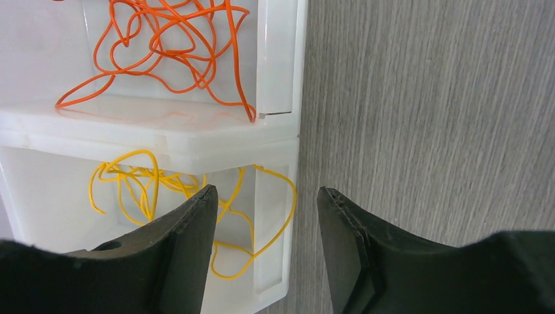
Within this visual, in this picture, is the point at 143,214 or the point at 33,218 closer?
the point at 33,218

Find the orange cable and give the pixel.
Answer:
(170, 39)

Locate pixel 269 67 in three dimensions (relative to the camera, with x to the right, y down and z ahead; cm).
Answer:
(-0.4, -4.5, 14.1)

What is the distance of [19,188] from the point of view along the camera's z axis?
0.191 metres

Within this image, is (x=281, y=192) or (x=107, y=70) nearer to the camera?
(x=281, y=192)

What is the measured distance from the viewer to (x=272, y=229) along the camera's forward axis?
0.175 metres

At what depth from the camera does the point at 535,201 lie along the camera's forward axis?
0.173 metres

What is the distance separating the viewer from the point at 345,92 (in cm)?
18.0

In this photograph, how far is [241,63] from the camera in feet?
0.616

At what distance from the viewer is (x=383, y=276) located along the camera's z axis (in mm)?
64

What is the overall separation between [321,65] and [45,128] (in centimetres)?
16.4

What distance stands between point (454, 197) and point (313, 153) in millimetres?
97

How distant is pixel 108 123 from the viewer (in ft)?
0.467

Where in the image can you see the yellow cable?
(141, 180)

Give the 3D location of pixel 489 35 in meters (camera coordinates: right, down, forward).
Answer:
(0.115, -0.066, 0.152)

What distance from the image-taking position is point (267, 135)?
5.83 inches

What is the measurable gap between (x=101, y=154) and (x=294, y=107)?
106mm

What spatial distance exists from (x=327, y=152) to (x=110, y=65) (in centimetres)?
17.6

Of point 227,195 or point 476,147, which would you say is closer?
point 476,147
